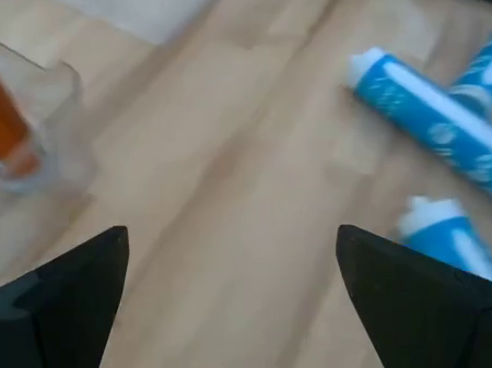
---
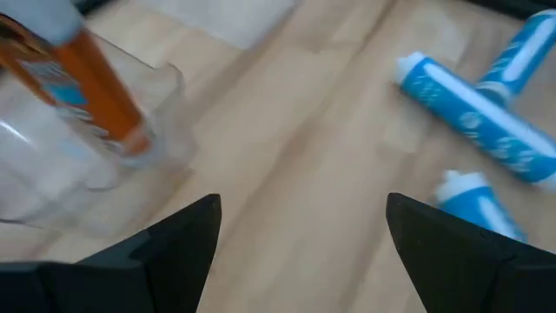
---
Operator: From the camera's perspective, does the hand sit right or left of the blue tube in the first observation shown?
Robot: left
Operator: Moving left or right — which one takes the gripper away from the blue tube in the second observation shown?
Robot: left
